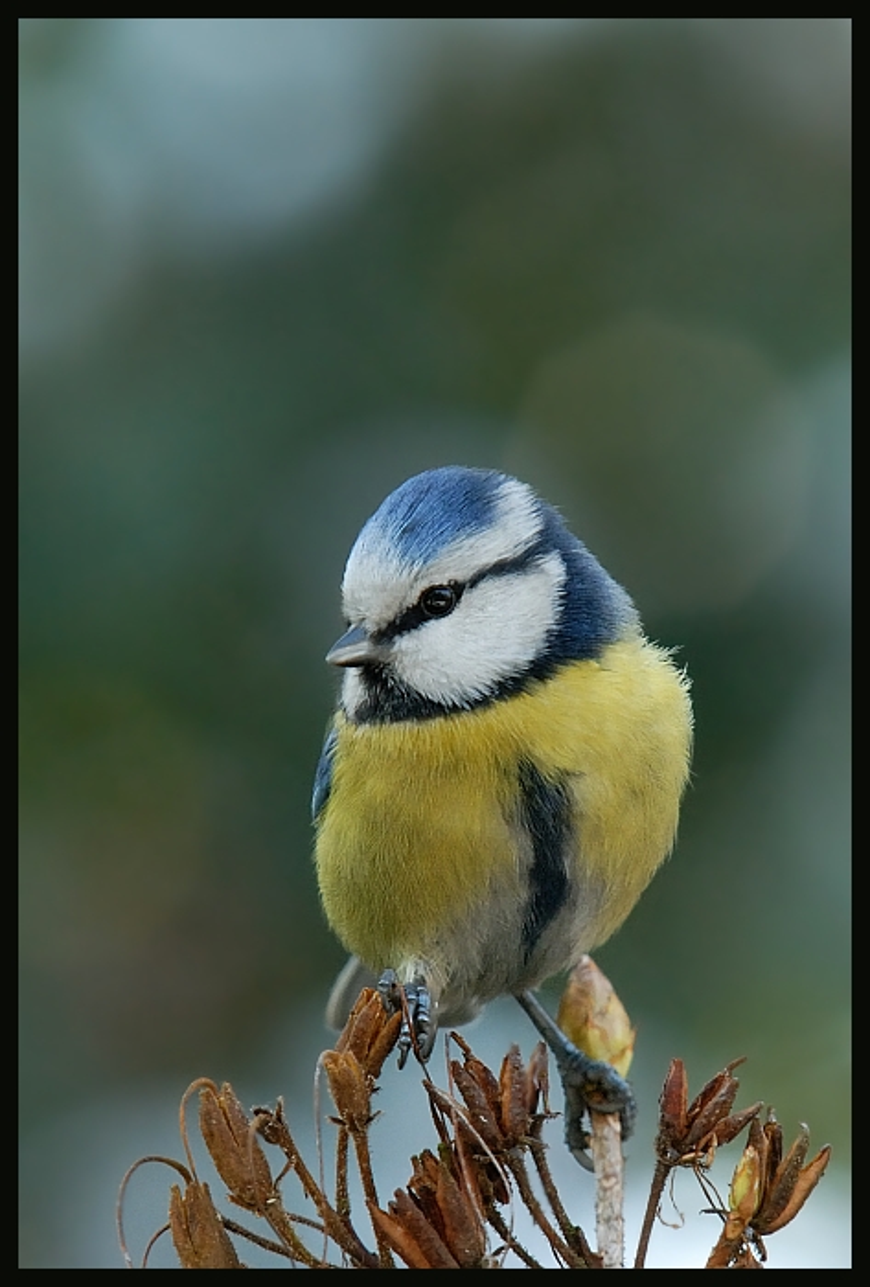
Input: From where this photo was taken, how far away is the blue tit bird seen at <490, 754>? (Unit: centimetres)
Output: The camera is separated from the blue tit bird seen at <490, 754> by 30.1 cm.
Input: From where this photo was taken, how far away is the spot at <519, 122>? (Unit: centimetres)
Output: The camera is separated from the spot at <519, 122> by 39.5 cm.
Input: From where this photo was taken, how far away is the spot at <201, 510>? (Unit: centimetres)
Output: The camera is separated from the spot at <201, 510> by 36.5 cm.
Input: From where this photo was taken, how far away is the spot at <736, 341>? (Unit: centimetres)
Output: The camera is separated from the spot at <736, 341> by 38.0 cm.
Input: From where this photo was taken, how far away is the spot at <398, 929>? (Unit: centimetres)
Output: The camera is separated from the spot at <398, 929> by 31.2 cm.
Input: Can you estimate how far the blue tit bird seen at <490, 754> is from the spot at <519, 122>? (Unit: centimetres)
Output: The vector from the spot at <519, 122> to the blue tit bird seen at <490, 754> has a length of 14.2 cm.
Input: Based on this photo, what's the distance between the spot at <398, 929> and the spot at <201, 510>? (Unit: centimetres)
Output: The estimated distance from the spot at <201, 510> to the spot at <398, 929> is 8.7 cm.
